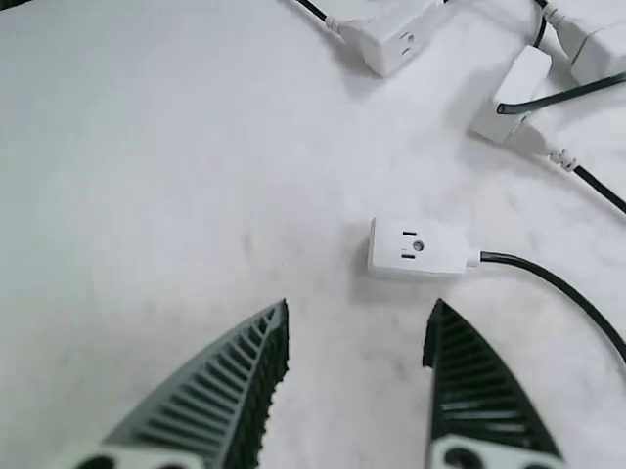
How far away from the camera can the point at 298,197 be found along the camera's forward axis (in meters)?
0.241

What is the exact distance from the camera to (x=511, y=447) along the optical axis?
80mm

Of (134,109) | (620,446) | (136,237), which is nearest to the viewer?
(620,446)

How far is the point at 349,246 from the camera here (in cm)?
22.9

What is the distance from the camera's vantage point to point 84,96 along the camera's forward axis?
282 mm

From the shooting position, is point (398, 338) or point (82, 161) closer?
point (398, 338)

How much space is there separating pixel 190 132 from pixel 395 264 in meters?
0.144

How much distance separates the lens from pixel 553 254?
21.3cm

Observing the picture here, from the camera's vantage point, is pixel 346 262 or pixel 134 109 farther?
pixel 134 109

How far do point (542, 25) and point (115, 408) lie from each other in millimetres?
304

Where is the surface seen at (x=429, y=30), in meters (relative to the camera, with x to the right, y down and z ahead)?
(0.071, -0.112, 0.251)

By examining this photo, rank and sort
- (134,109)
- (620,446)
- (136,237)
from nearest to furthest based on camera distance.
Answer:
(620,446)
(136,237)
(134,109)

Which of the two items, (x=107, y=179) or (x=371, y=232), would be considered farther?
(x=107, y=179)

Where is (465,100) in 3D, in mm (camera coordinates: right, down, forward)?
(87, -70, 241)

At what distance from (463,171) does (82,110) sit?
22.9cm

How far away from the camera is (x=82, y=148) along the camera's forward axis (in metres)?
0.270

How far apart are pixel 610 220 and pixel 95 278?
0.263 meters

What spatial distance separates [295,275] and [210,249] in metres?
0.049

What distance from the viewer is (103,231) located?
0.823 ft

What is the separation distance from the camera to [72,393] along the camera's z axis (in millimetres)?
225

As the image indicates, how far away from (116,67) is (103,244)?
11.7 cm

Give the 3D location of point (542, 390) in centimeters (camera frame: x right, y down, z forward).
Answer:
(10.5, 7.1, 19.7)

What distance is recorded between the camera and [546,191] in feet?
0.725
